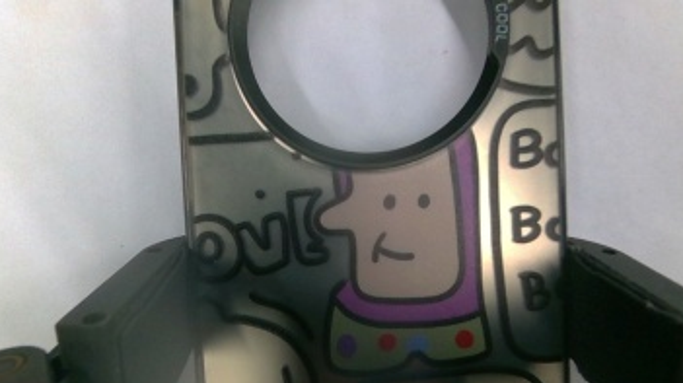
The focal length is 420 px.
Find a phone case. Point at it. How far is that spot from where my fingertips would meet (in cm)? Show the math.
Where the fingertips would meet: at (367, 257), depth ≈ 11.2 cm
Phone case: at (376, 259), depth ≈ 7.7 cm
Ahead = object depth - fingertip depth = 7.7 - 11.2 = -3.5 cm
Right of the fingertips ≈ -0.1 cm
Down from the fingertips ≈ -0.2 cm
Distance = sqrt(ahead^2 + right^2 + down^2) = sqrt((-3.5)^2 + (-0.1)^2 + (-0.2)^2) = 3.5 cm
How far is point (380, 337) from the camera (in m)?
0.078
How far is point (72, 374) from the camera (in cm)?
6.0
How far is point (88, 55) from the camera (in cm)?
9.5
